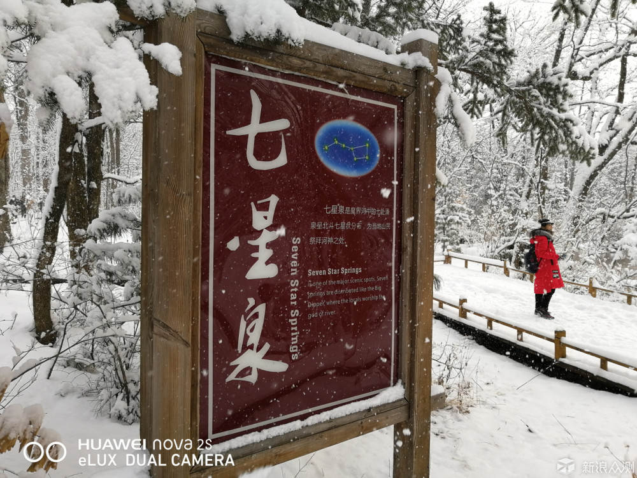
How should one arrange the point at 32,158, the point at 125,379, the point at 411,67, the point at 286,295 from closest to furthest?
1. the point at 286,295
2. the point at 411,67
3. the point at 125,379
4. the point at 32,158

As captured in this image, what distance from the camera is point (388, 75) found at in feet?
7.11

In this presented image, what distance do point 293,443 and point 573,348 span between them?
15.2 ft

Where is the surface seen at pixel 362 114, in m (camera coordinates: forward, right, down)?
(2.13, 0.25, -0.71)

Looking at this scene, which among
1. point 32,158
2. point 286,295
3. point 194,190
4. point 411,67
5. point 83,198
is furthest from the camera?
point 32,158

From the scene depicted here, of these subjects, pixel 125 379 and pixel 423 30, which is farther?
pixel 125 379

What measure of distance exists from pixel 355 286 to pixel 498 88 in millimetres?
3708

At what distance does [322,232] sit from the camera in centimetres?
200

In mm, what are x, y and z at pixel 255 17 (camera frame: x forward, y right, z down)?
(1640, -274, -967)

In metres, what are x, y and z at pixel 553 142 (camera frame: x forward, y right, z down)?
(4.70, 2.94, -1.21)

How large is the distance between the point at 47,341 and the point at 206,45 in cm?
456

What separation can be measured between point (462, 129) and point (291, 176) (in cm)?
133

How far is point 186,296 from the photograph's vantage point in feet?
5.22

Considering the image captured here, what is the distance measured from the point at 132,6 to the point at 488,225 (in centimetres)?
1597

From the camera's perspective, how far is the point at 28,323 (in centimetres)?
532

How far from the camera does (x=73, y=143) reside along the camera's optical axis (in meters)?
4.27

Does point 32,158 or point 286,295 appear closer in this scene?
point 286,295

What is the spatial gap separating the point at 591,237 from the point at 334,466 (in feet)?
42.8

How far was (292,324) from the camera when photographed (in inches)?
75.5

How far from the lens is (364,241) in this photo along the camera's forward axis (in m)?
2.16

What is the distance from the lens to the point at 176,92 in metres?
1.55

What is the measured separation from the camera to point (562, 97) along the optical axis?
180 inches

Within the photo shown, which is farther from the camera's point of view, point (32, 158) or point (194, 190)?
point (32, 158)
